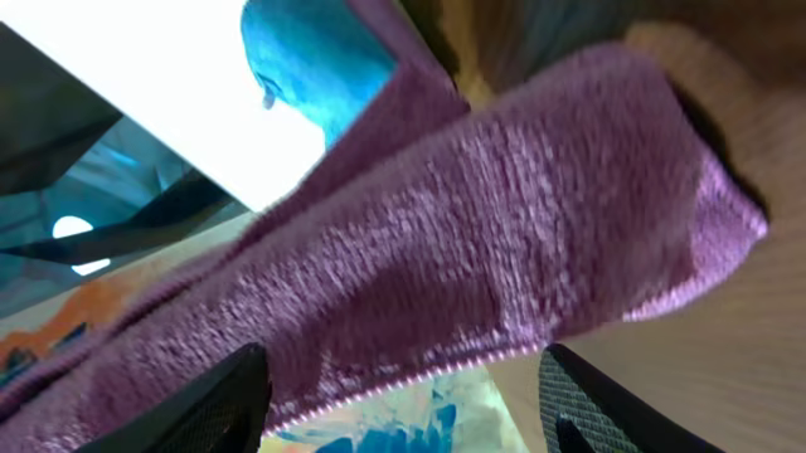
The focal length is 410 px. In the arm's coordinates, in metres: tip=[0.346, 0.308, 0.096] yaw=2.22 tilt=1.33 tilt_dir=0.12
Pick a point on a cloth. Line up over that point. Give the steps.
Cloth: at (510, 225)
Where the gripper would land: (790, 174)
Error right in the picture ≈ -0.019 m
Error up in the picture ≈ -0.015 m
Picture right, in the arm's axes = (cos(yaw), sin(yaw)) = (cos(2.22), sin(2.22)) = (-0.605, 0.797)
Picture up, in the arm's axes = (-sin(yaw), cos(yaw)) = (-0.797, -0.605)
Move = error right × picture right + error up × picture up = -0.019 × (-0.605, 0.797) + (-0.015) × (-0.797, -0.605) = (0.023, -0.006) m
Target = tip + move = (0.346, 0.308) + (0.023, -0.006) = (0.369, 0.302) m
Distance to move = √(0.023² + (-0.006)²) = 0.024 m
Lined up before moving (within 0.02 m)? 0.024 ≥ 0.02, so no
